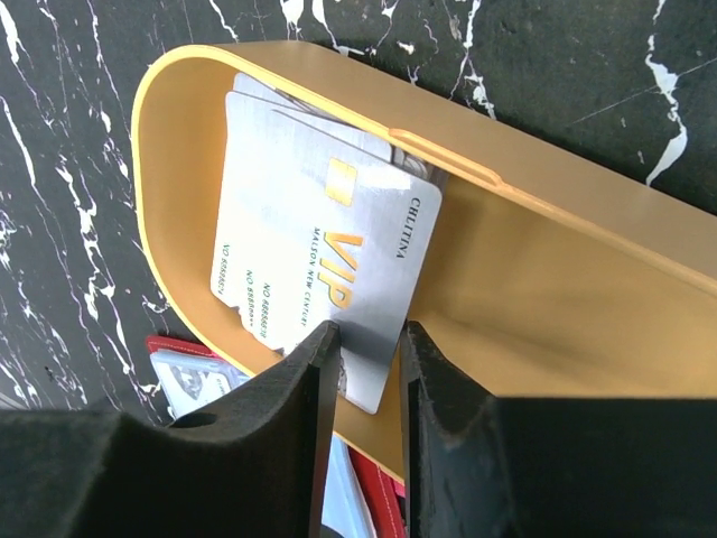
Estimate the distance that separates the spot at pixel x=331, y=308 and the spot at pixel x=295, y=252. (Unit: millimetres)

Estimated: 20 millimetres.

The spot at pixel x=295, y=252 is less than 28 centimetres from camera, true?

yes

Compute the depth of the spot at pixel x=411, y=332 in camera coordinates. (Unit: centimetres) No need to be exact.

The spot at pixel x=411, y=332 sits about 13 centimetres away.

